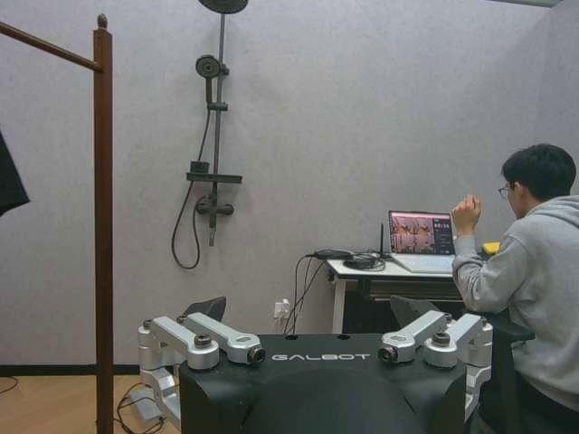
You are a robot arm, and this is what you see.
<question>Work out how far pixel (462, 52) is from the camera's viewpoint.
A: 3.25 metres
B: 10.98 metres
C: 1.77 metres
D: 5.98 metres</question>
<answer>C</answer>
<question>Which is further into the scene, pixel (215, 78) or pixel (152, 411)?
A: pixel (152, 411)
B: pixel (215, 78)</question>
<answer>B</answer>
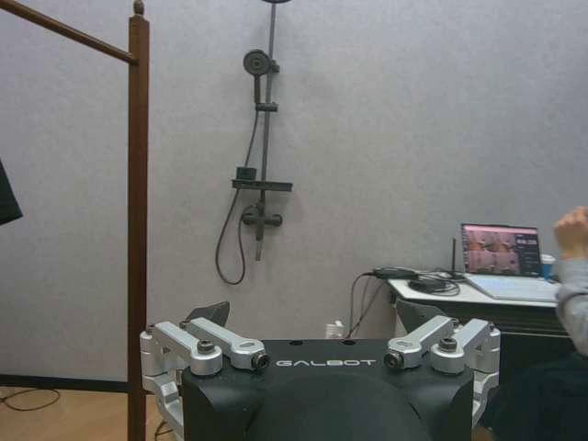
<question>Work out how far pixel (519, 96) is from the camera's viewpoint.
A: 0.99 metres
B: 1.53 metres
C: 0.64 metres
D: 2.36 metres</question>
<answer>B</answer>
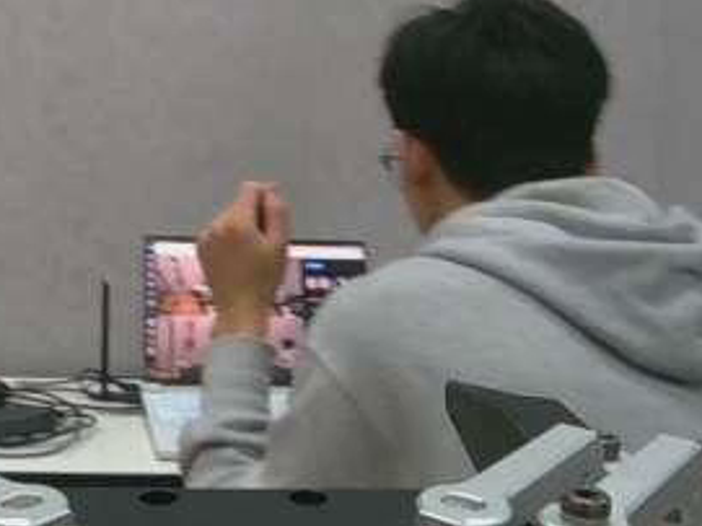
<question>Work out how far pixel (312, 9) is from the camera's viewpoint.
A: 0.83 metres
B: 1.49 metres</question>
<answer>B</answer>
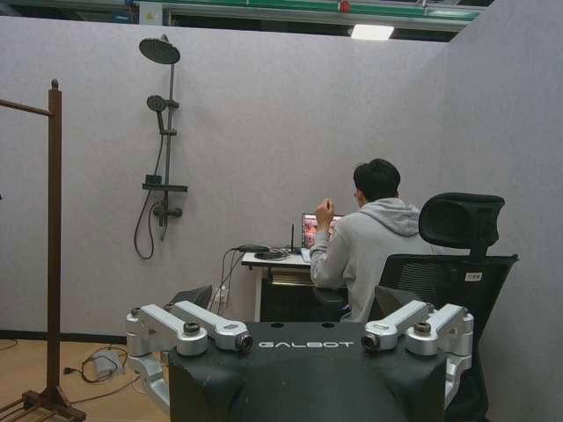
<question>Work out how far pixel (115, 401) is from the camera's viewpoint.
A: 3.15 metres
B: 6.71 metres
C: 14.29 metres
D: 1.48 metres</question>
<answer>D</answer>
